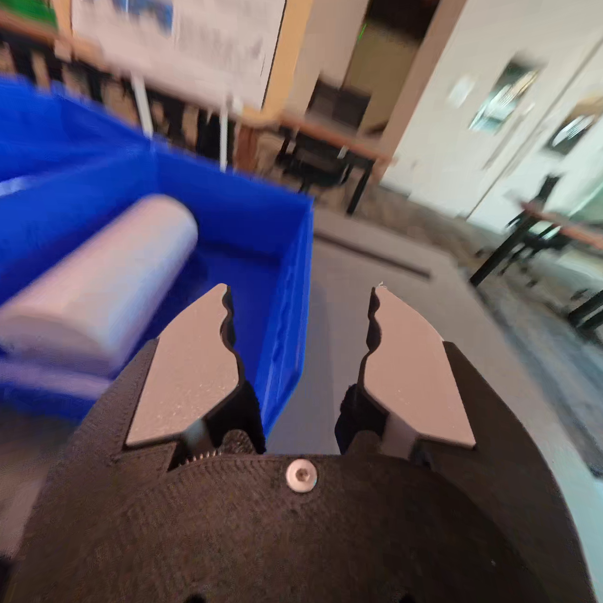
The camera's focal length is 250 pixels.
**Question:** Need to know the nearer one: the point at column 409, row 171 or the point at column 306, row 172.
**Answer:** The point at column 306, row 172 is in front.

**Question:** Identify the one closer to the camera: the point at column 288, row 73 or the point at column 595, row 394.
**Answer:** Pretty sure it's the point at column 288, row 73.

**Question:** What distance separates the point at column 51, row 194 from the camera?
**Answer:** 0.19 m or so.

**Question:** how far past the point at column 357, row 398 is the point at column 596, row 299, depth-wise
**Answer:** The gap is 2.09 m.

